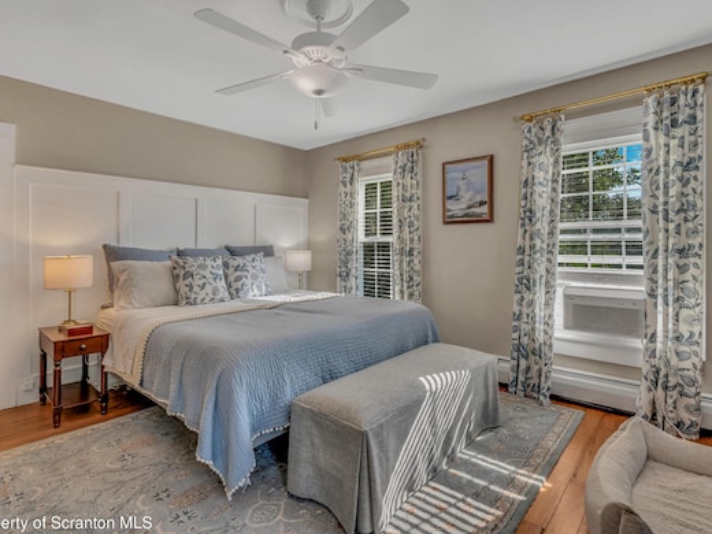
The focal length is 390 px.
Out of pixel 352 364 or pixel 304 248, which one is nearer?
pixel 352 364

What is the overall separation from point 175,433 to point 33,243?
1.96m

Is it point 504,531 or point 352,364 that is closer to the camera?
point 504,531

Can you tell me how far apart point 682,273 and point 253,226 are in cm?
399

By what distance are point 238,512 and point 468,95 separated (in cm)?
350

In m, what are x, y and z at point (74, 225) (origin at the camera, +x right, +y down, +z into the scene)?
(-2.39, -0.36, 3.31)

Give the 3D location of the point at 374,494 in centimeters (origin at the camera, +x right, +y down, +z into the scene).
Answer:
(8, 100, 175)

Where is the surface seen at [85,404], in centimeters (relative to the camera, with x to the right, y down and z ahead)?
(-209, 106, 304)

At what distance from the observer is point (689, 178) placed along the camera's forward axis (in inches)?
103

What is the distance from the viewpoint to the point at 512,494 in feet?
6.72

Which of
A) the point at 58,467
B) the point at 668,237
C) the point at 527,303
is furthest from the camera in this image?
the point at 527,303

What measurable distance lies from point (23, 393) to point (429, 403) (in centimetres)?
320

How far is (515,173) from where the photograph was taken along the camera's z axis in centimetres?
350

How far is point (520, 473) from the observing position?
224 cm

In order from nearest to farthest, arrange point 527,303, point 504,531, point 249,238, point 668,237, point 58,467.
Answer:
point 504,531 → point 58,467 → point 668,237 → point 527,303 → point 249,238

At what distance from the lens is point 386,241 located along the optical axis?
460 centimetres

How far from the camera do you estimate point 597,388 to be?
3133 mm

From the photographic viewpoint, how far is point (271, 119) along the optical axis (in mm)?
4094

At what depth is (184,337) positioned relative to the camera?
2.29 meters

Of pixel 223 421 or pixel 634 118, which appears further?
pixel 634 118

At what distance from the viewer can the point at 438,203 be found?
406 centimetres

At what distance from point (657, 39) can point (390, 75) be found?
183 centimetres

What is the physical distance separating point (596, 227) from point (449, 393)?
1904 mm
